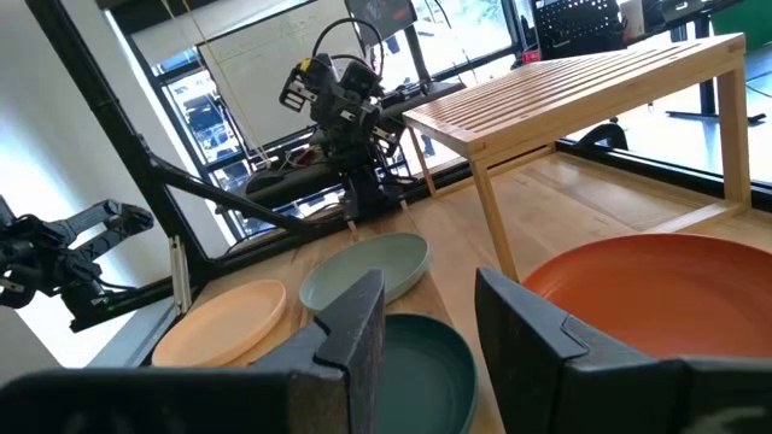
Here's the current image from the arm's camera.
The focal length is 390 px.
### Sorting the image centre and the terracotta red plate located at (671, 289) by x ascending, which comes first, the centre or the object?
the centre

### Which side of the image centre has room free of the terracotta red plate located at (671, 289), right or left?
left

